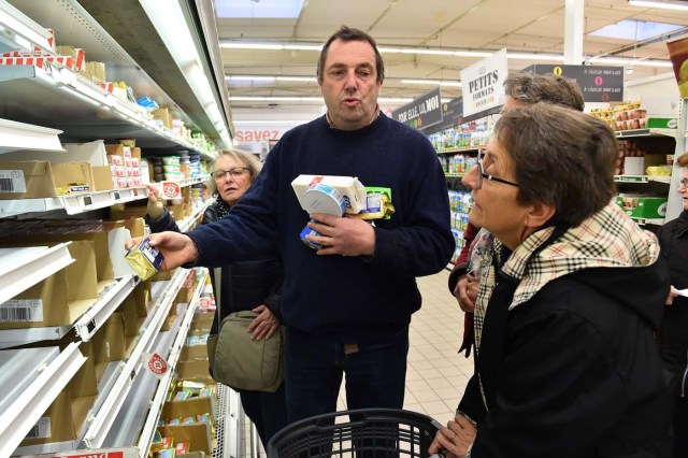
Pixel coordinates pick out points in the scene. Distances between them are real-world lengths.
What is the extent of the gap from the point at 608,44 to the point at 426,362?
12840 mm

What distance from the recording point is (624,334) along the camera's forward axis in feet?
3.07

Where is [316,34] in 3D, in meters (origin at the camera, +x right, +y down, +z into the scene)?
(-0.68, -4.81, 11.61)

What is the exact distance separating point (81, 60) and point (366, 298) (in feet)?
4.03

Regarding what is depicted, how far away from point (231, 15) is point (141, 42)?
26.6 ft

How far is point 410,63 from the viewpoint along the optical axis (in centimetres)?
1512

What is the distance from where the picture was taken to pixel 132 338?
6.52 ft

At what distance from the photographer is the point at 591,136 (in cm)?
102

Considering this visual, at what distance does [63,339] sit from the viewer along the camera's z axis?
1.35 m

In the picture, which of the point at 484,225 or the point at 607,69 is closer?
the point at 484,225

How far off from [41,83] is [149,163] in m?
2.06

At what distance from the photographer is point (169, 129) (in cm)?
278

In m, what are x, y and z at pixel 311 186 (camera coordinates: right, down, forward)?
(-0.10, -0.13, 1.39)

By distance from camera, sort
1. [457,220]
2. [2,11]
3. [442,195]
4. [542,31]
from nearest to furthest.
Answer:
[2,11] → [442,195] → [457,220] → [542,31]

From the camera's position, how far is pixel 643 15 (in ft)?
35.2

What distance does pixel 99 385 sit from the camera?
1579mm

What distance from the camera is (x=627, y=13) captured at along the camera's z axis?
10.3m

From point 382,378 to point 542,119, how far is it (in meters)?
1.07

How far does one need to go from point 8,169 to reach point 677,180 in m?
4.01

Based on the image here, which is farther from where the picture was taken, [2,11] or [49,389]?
[49,389]

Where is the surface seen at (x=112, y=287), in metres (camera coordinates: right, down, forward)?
(-0.79, 0.20, 1.59)

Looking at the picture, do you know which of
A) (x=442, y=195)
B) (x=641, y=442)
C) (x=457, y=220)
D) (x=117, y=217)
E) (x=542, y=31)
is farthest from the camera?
(x=542, y=31)

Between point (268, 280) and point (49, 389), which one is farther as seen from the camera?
point (268, 280)
